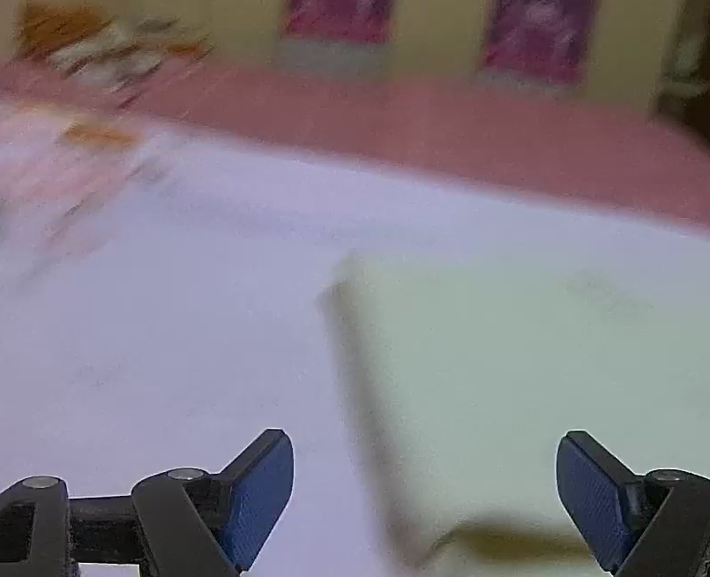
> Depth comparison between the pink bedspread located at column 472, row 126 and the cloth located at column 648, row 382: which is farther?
the pink bedspread
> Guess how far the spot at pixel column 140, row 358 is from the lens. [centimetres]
24.1 centimetres
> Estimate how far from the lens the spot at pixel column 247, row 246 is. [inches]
12.6 inches
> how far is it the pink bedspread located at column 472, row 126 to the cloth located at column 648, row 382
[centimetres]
133.9 centimetres
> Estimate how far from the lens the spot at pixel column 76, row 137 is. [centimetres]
37.7 centimetres
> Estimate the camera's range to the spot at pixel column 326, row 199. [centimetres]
37.7 centimetres
